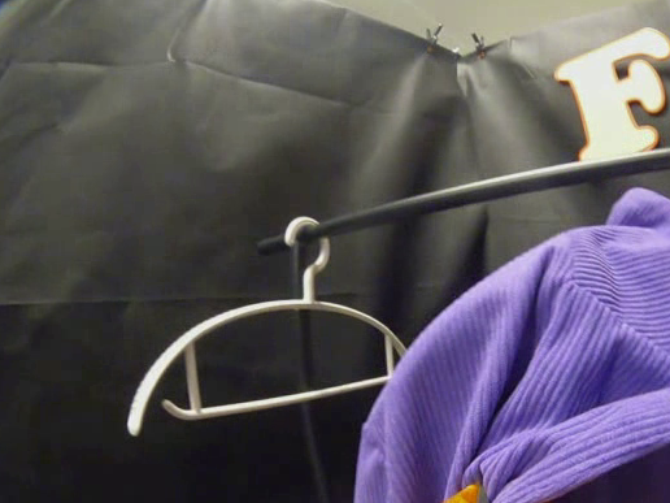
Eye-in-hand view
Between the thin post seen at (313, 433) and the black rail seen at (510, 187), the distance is 0.31 m.
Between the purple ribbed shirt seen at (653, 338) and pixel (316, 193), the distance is 0.57 m.
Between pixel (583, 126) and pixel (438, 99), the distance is 0.37 m.
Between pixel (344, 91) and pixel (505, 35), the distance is 0.63 m.
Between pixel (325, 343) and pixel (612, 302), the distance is 0.49 m.
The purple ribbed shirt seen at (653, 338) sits 0.12 m from the camera.
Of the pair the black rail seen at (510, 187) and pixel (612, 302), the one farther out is the black rail seen at (510, 187).
